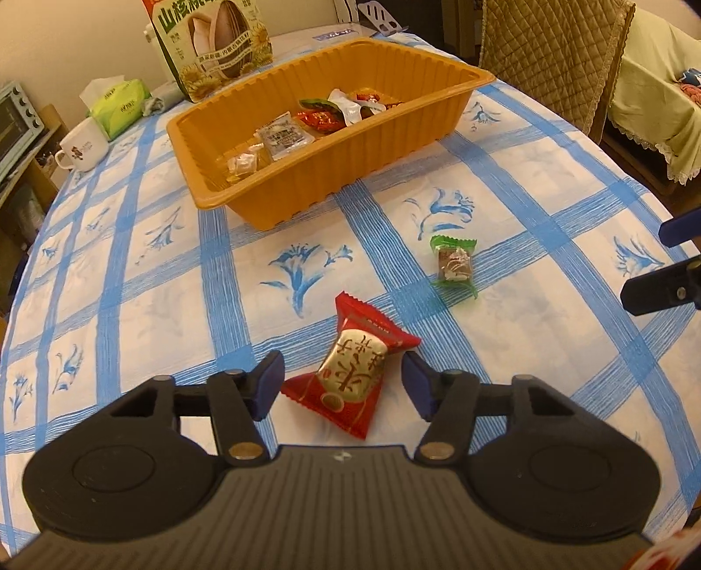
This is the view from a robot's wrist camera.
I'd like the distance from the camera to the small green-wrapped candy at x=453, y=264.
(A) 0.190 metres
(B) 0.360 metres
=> A
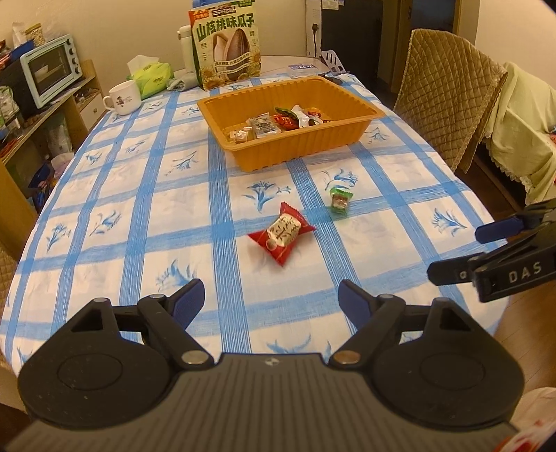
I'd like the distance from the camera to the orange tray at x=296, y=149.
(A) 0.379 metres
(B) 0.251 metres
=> A
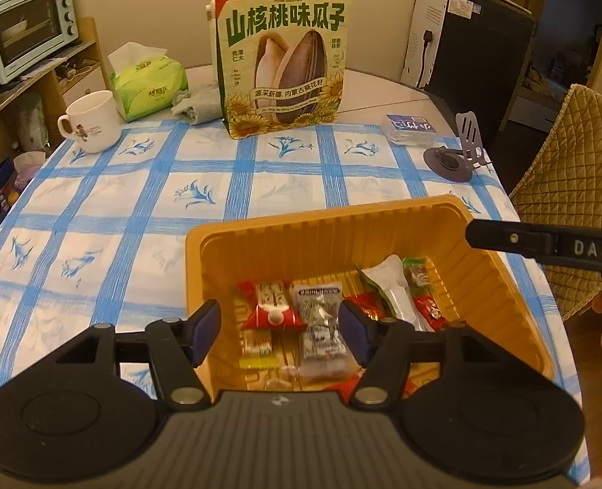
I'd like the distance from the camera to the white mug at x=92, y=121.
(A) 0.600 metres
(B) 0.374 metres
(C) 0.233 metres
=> B
